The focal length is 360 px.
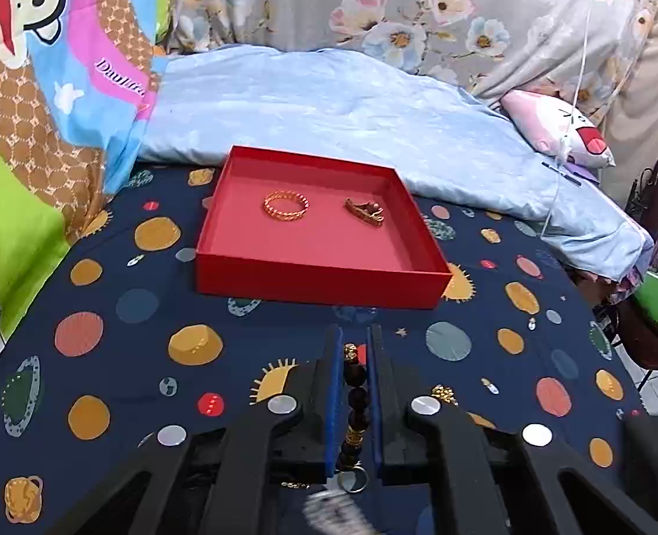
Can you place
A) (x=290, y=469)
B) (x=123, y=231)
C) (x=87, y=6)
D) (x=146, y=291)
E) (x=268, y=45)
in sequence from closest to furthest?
(x=290, y=469) < (x=146, y=291) < (x=123, y=231) < (x=87, y=6) < (x=268, y=45)

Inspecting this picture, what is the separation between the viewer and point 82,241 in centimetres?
33.4

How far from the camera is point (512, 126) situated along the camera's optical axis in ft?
3.577

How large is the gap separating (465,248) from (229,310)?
0.329 metres

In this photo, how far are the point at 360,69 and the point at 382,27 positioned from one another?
0.182m

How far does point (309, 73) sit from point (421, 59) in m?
0.443

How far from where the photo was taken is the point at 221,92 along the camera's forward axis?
0.667 m

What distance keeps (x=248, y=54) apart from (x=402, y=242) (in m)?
0.879

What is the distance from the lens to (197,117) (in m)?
0.541

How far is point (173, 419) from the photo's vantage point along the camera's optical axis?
22.5 centimetres

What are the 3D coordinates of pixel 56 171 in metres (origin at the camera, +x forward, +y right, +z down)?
(0.329, -0.329, -0.106)

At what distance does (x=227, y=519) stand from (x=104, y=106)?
1.856 ft

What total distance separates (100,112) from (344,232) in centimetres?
39.6

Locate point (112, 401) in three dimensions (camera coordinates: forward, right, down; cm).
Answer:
(21.9, -16.1, 10.1)

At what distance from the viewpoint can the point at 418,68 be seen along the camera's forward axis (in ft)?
3.726

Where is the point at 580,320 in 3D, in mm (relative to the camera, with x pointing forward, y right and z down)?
(403, 341, 80)

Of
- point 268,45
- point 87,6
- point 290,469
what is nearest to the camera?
point 290,469

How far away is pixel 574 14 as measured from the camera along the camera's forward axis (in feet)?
2.733

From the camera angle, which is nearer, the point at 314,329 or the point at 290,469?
the point at 290,469

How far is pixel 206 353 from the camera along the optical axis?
276 millimetres

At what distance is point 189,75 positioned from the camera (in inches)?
28.89

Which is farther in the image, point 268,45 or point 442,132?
point 268,45

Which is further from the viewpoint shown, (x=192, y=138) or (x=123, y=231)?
(x=192, y=138)
